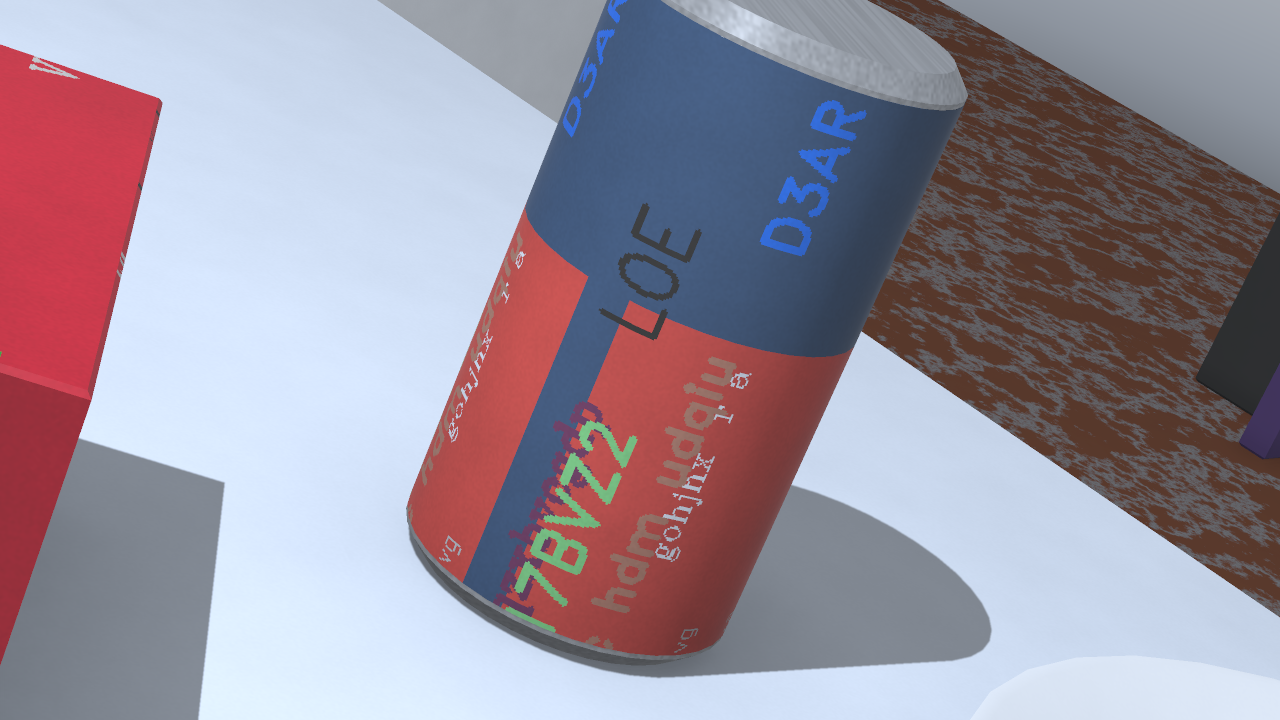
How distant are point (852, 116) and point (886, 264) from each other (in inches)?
1.46

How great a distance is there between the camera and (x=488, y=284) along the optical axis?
626mm

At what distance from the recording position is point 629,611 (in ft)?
1.496

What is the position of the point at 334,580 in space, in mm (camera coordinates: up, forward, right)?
(-40, 453, -55)

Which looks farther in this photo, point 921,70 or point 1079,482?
point 1079,482

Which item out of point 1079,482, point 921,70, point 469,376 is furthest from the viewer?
point 1079,482

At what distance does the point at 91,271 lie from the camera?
33.7 cm

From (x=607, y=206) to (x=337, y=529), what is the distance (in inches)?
3.35

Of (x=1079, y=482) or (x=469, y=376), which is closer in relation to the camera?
(x=469, y=376)

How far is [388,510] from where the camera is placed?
48.8cm

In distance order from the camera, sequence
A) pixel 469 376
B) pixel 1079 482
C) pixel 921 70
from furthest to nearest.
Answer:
pixel 1079 482 → pixel 469 376 → pixel 921 70

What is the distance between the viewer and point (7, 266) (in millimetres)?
328

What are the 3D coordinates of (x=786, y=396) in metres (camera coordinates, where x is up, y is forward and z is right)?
(-0.006, 0.448, 0.026)

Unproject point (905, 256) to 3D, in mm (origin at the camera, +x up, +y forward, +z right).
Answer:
(147, 3592, 378)

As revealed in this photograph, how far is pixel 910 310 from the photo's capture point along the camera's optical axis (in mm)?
3357

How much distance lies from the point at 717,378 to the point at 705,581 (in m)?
0.043

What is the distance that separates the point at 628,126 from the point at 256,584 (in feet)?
0.337

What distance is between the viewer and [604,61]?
439 millimetres

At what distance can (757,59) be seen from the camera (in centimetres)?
42.0

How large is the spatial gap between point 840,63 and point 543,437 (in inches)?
3.35

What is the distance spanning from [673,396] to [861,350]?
0.260m

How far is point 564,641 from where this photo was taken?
0.457m
